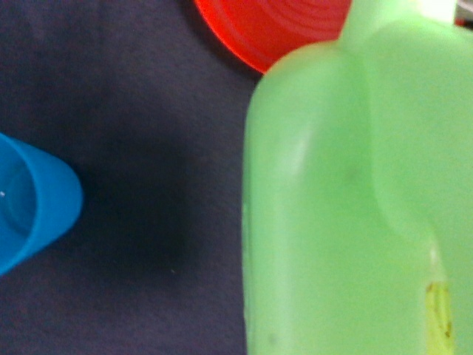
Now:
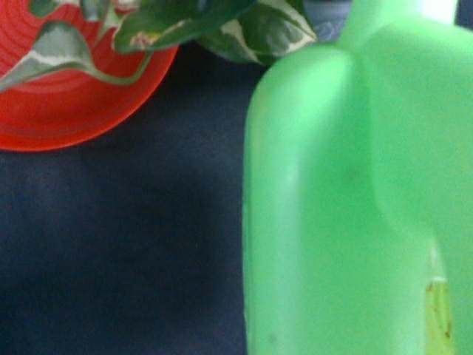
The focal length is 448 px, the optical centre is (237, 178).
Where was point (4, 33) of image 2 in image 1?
out of view
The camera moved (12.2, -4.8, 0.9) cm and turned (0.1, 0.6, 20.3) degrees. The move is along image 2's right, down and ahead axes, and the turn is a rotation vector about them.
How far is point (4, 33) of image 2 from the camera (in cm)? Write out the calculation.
In image 1: out of view, so can't triangulate
Depth ≈ 28.4 cm
